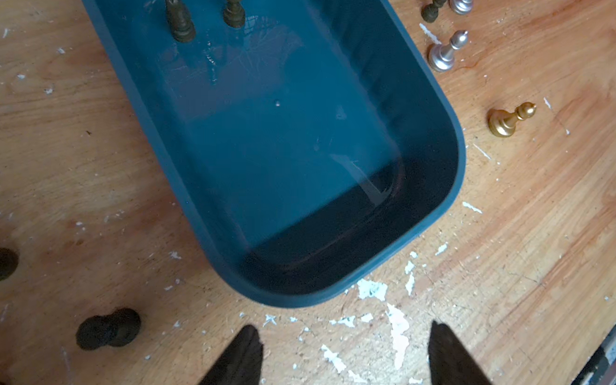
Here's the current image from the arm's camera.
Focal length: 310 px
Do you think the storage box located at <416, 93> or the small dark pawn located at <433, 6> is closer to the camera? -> The storage box.
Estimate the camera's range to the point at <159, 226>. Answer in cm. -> 21.2 centimetres.
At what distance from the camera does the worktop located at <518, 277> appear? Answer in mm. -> 249 millimetres.
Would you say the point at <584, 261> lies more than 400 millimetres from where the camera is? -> No.
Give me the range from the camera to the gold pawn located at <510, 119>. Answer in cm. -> 25.5 centimetres.
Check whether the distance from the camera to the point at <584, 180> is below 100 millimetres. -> No.
